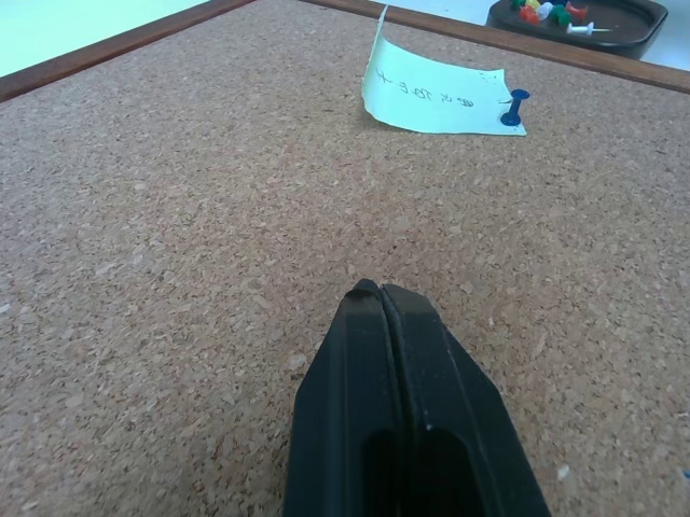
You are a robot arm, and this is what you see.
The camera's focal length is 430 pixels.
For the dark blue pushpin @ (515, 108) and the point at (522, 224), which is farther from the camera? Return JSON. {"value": "dark blue pushpin @ (515, 108)"}
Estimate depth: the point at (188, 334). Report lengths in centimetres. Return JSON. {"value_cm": 10.3}
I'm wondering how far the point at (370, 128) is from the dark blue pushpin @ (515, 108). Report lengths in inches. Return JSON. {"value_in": 2.3}
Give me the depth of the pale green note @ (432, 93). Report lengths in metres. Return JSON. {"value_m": 0.185}
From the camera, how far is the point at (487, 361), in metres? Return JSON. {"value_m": 0.099}
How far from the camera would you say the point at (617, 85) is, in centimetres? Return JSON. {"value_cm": 19.2}
